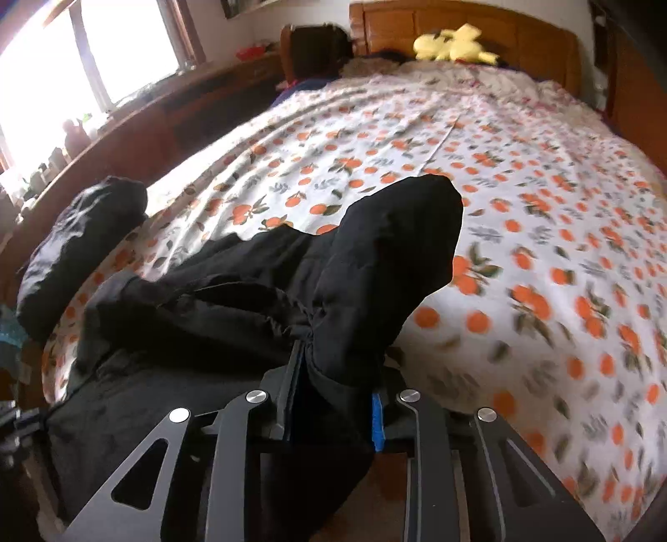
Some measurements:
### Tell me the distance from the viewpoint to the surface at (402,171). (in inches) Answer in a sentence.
The camera is separated from the surface at (402,171) by 12.4 inches.

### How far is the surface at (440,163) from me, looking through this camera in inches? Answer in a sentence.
The range from the camera to the surface at (440,163) is 12.5 inches.

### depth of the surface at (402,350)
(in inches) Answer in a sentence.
The z-distance from the camera to the surface at (402,350) is 6.7 inches.

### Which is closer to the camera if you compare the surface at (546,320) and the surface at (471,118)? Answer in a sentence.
The nearer to the camera, of the surface at (546,320) and the surface at (471,118), is the surface at (546,320).

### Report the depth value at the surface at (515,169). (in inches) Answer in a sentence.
Measured from the camera, the surface at (515,169) is 11.2 inches away.

